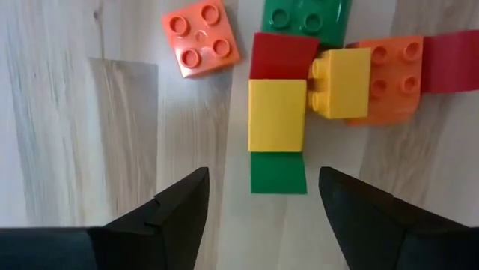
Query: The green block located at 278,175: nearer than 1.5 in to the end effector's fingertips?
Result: Yep
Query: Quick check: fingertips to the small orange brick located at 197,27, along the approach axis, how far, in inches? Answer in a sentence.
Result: Moving straight along its axis, the tool tip reaches the level of the small orange brick located at 197,27 after 1.3 in.
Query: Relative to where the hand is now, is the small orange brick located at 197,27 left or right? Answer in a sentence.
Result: Measured against the claw, the small orange brick located at 197,27 lies left.
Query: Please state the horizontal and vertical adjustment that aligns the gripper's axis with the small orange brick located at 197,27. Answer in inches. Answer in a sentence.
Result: Aligning the claw with the small orange brick located at 197,27 in gripper coordinates takes 1.3 in to the left and 2.6 in up.
